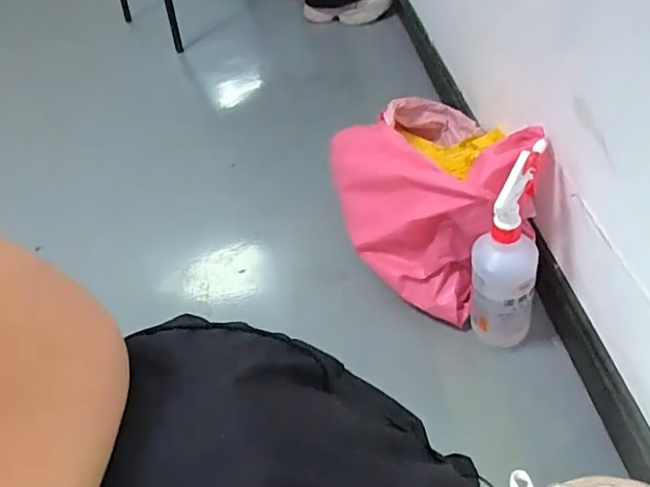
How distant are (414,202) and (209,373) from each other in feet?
1.610

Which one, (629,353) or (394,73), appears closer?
(629,353)

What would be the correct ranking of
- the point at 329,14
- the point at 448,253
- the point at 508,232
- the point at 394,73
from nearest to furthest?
the point at 508,232 → the point at 448,253 → the point at 394,73 → the point at 329,14

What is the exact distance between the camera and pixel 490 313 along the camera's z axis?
63.1cm

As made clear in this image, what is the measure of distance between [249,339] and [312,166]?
123.1 centimetres

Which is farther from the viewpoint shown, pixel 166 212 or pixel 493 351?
pixel 166 212

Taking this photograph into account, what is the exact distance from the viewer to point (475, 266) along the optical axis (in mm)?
636

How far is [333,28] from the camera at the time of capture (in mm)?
1577

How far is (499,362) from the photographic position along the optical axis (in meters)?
0.713

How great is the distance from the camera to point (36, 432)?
0.143m

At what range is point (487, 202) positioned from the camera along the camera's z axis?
586 mm

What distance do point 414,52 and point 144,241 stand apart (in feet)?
2.997

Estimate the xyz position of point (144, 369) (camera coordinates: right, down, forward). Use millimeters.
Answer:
(-77, 54, 225)

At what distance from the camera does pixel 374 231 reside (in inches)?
29.33

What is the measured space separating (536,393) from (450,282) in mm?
188

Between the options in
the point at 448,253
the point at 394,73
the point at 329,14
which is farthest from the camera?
the point at 329,14

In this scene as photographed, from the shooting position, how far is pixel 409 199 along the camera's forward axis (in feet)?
2.242

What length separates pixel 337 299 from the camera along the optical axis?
830 millimetres

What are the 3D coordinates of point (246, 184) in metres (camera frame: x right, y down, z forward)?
(-0.219, -0.165, 1.472)

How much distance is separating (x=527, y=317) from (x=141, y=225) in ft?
3.821

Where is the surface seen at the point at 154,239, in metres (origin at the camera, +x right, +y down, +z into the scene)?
(-0.497, -0.011, 1.530)

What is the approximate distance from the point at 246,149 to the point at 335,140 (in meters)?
0.525

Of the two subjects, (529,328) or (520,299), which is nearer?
(520,299)
